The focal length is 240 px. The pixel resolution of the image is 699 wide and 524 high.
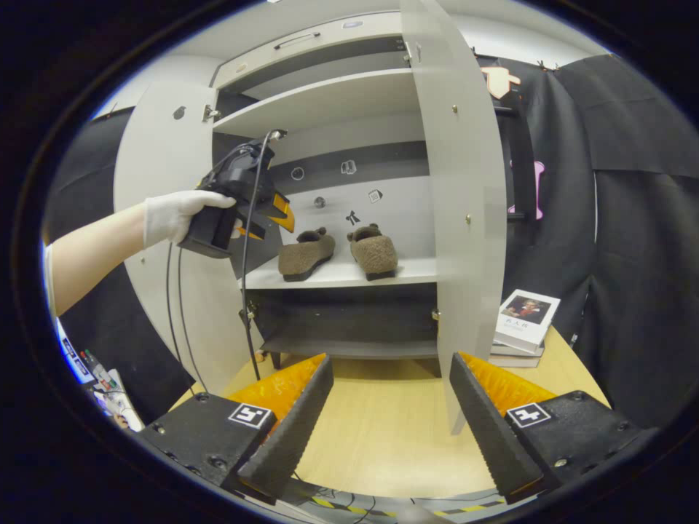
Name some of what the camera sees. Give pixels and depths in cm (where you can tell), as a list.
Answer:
- wooden table (387,436): 33.3 cm
- cable (244,291)

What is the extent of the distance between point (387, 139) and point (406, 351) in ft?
2.060

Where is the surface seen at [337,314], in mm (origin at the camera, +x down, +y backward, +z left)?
(169, -654, 37)

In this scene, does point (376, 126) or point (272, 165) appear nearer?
point (376, 126)

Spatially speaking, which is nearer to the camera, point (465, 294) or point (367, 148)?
point (465, 294)

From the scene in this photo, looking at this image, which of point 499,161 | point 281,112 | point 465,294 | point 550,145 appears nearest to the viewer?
point 499,161

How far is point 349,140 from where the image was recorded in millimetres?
600

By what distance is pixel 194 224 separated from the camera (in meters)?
0.248

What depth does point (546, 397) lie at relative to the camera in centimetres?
5.8

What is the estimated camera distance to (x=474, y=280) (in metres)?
0.165

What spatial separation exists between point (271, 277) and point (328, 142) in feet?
1.535

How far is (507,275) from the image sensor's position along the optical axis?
821 mm

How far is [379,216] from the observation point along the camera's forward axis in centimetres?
65.8

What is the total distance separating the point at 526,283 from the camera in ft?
2.600

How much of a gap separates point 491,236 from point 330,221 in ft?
1.971

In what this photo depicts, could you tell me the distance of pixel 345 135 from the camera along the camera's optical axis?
0.597 metres

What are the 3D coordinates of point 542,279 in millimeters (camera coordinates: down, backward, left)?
(81, -753, -828)

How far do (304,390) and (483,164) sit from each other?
180 millimetres
